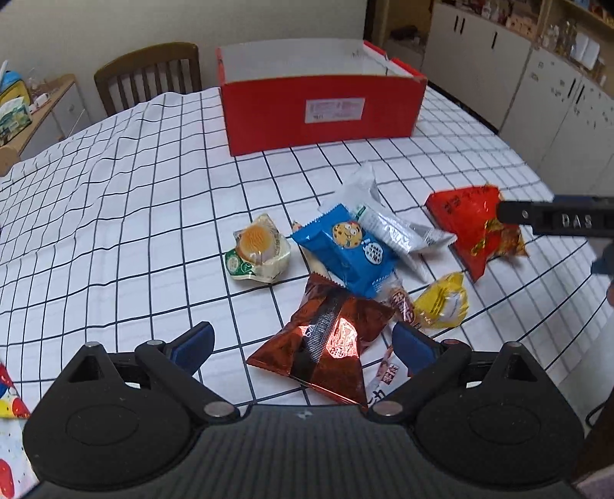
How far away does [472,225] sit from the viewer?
0.25 m

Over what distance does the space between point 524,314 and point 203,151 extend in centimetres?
45.2

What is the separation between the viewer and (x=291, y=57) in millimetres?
433

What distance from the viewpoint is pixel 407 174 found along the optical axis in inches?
13.84

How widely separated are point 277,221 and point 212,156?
154 mm

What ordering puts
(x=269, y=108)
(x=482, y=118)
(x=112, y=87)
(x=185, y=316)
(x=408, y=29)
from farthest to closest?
(x=408, y=29) > (x=482, y=118) > (x=112, y=87) > (x=269, y=108) > (x=185, y=316)

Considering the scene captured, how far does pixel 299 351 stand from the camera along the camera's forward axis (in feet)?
0.59

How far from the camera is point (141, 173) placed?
1.130ft

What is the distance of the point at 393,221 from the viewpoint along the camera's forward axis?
0.805 ft

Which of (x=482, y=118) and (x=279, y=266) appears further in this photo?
(x=482, y=118)

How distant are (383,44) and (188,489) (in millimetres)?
3384

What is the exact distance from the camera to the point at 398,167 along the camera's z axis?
358 mm

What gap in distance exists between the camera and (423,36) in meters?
1.92

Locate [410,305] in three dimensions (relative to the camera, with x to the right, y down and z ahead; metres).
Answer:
(0.086, 0.040, 0.218)

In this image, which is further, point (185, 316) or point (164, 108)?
point (164, 108)

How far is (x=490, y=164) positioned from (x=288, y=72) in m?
0.39

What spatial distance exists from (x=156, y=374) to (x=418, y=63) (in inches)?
115.80

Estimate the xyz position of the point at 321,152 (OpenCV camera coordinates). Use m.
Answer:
(0.024, -0.138, 0.369)

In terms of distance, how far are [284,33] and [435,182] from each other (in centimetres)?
106.6

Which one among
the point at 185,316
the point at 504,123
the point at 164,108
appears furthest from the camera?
the point at 504,123

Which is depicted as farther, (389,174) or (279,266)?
(389,174)

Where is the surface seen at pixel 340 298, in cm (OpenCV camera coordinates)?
(2.6, 3.0, 19.8)

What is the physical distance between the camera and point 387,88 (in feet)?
1.04
